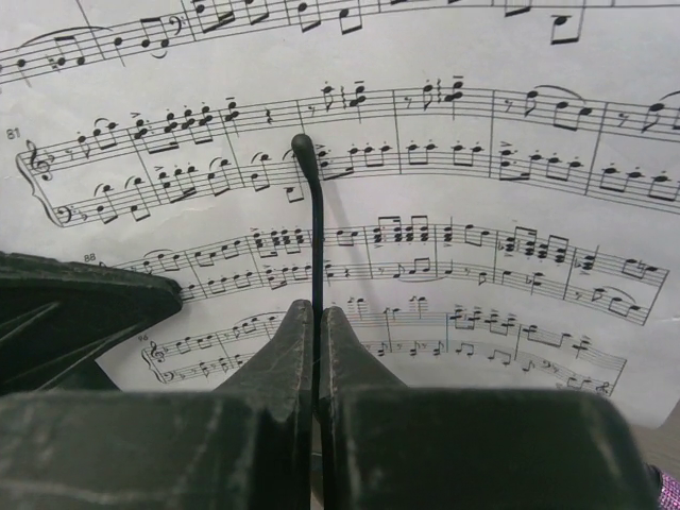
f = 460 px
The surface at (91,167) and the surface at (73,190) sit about 10 mm from each other.
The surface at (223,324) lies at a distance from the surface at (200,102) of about 87 mm.
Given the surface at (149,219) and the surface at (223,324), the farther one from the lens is the surface at (223,324).
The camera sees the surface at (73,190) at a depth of 144 mm.
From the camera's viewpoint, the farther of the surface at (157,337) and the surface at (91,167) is the surface at (157,337).
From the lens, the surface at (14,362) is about 150 mm away.
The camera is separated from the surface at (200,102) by 132 mm.
